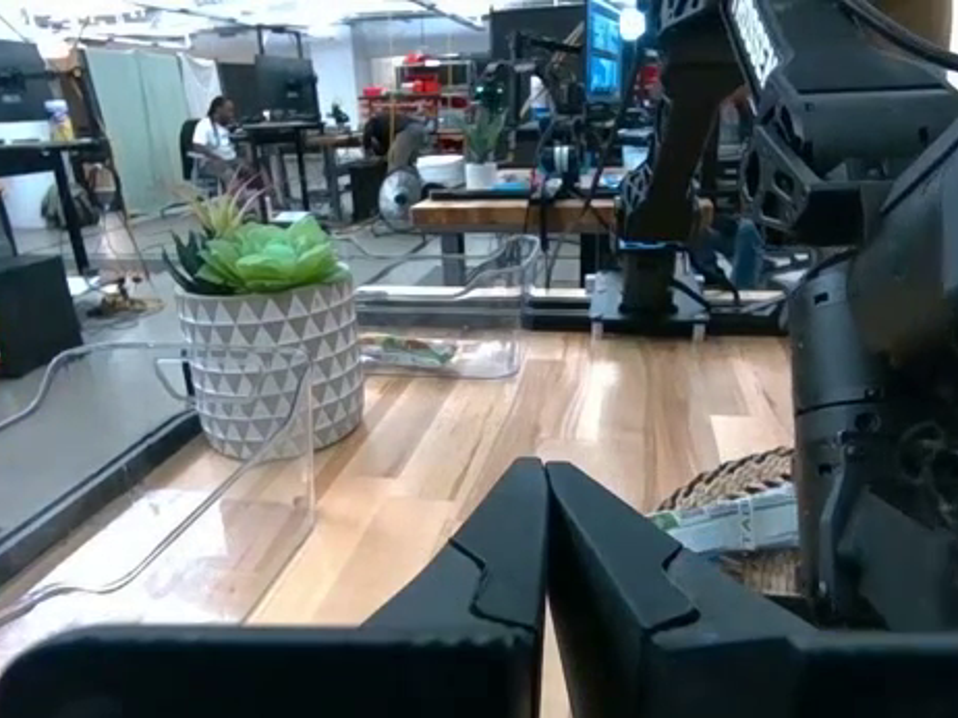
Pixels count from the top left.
1. how far is the potted plant located at (264, 281) away from the gripper tips
I need it in centimetres.
Roughly 40.1 centimeters
